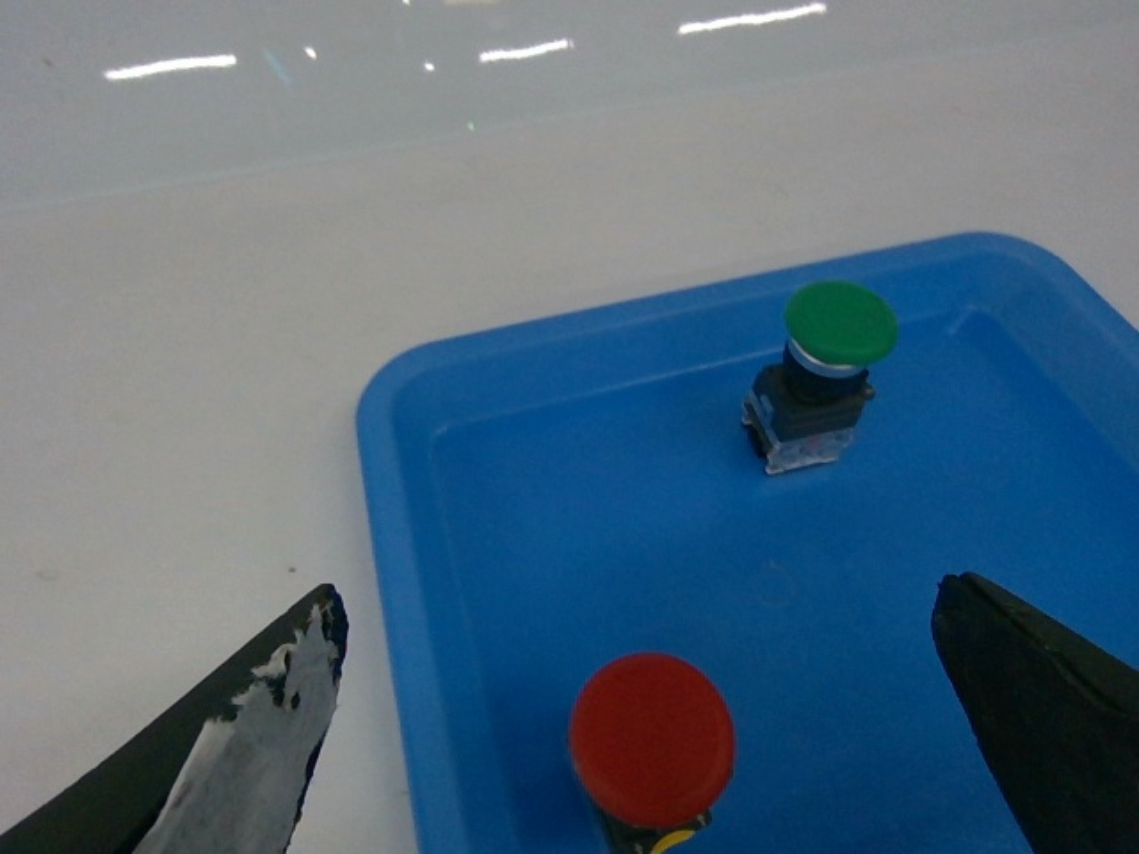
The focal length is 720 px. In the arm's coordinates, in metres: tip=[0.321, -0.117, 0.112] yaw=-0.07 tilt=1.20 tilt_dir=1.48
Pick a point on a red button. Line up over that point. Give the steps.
Red button: pixel (652, 741)
Where the gripper would land: (621, 758)
Error right in the image ≈ 0.008 m
Error up in the image ≈ 0.005 m
Image right, in the arm's axes = (cos(yaw), sin(yaw)) = (cos(-0.07), sin(-0.07)) = (0.998, -0.070)
Image up, in the arm's axes = (-sin(yaw), cos(yaw)) = (0.070, 0.998)
Move = error right × image right + error up × image up = 0.008 × (0.998, -0.070) + 0.005 × (0.070, 0.998) = (0.008, 0.004) m
Target = tip + move = (0.321, -0.117) + (0.008, 0.004) = (0.329, -0.113) m
Distance to move = √(0.008² + 0.004²) = 0.009 m
Lined up to begin with (within 0.02 m)? 0.009 < 0.02, so yes
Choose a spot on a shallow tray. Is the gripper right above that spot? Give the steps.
Shallow tray: pixel (385, 465)
Where the gripper would land: (621, 758)
Error right in the image ≈ -0.076 m
Error up in the image ≈ 0.112 m
Image right, in the arm's axes = (cos(yaw), sin(yaw)) = (cos(-0.07), sin(-0.07)) = (0.998, -0.070)
Image up, in the arm's axes = (-sin(yaw), cos(yaw)) = (0.070, 0.998)
Move = error right × image right + error up × image up = -0.076 × (0.998, -0.070) + 0.112 × (0.070, 0.998) = (-0.068, 0.117) m
Target = tip + move = (0.321, -0.117) + (-0.068, 0.117) = (0.253, 0.000) m
Distance to move = √((-0.068)² + 0.117²) = 0.135 m
Lined up (within 0.02 m)? 0.135 ≥ 0.02, so no
